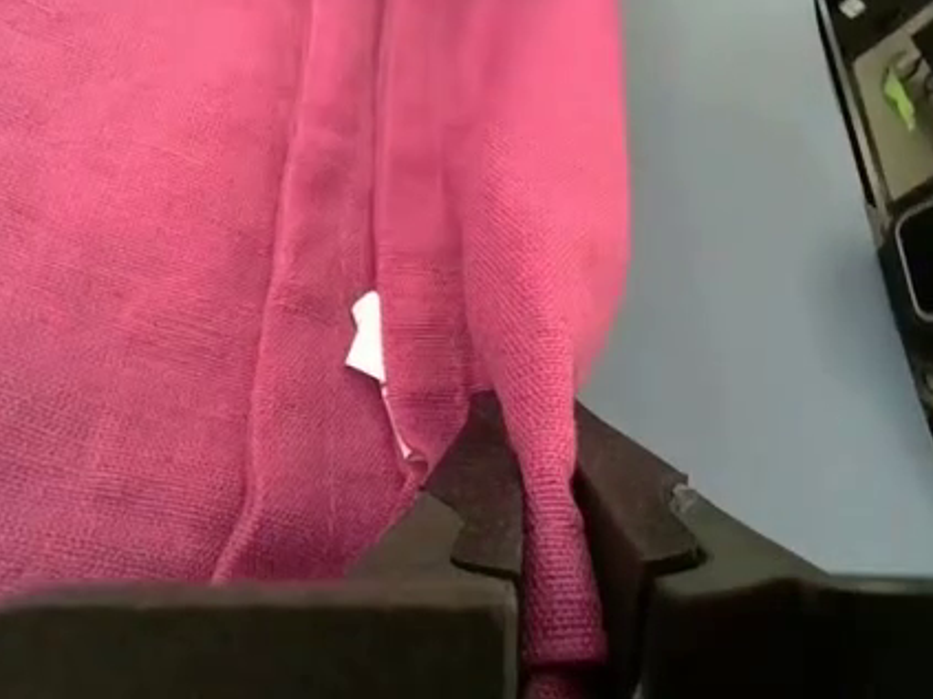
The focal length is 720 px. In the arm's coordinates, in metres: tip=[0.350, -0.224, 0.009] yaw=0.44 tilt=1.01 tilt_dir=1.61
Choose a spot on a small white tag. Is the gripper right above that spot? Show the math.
Small white tag: at (365, 356)
Going straight down, the gripper lands at: (434, 482)
Offset right in the picture: about -0.017 m
Offset up in the picture: about 0.019 m
Picture right, in the arm's axes = (cos(yaw), sin(yaw)) = (cos(0.44), sin(0.44)) = (0.905, 0.426)
Picture up, in the arm's axes = (-sin(yaw), cos(yaw)) = (-0.426, 0.905)
Move = offset right * picture right + offset up * picture up = -0.017 * (0.905, 0.426) + 0.019 * (-0.426, 0.905) = (-0.023, 0.010) m
New position = tip + move = (0.350, -0.224) + (-0.023, 0.010) = (0.327, -0.214) m
Distance to move = sqrt((-0.023)^2 + 0.010^2) = 0.025 m
Lined up (within 0.02 m)? 0.025 >= 0.02, so no
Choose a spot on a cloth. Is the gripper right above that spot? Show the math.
Cloth: at (133, 128)
Going straight down, the gripper lands at: (434, 482)
Offset right in the picture: about -0.064 m
Offset up in the picture: about 0.054 m
Picture right, in the arm's axes = (cos(yaw), sin(yaw)) = (cos(0.44), sin(0.44)) = (0.905, 0.426)
Picture up, in the arm's axes = (-sin(yaw), cos(yaw)) = (-0.426, 0.905)
Move = offset right * picture right + offset up * picture up = -0.064 * (0.905, 0.426) + 0.054 * (-0.426, 0.905) = (-0.081, 0.022) m
New position = tip + move = (0.350, -0.224) + (-0.081, 0.022) = (0.269, -0.202) m
Distance to move = sqrt((-0.081)^2 + 0.022^2) = 0.084 m
Lined up (within 0.02 m)? 0.084 >= 0.02, so no
